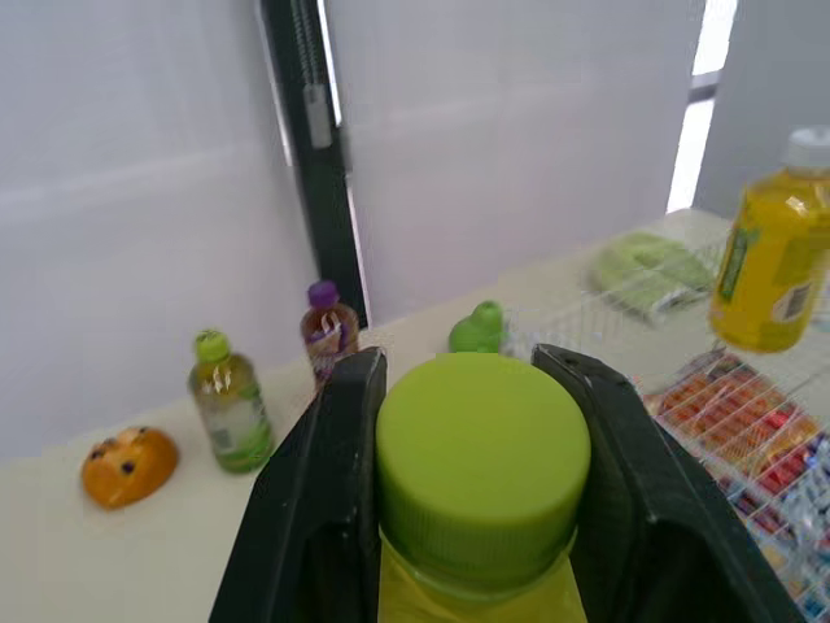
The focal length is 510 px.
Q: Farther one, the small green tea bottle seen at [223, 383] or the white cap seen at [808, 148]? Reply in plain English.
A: Of the small green tea bottle seen at [223, 383] and the white cap seen at [808, 148], the one sitting further away is the small green tea bottle.
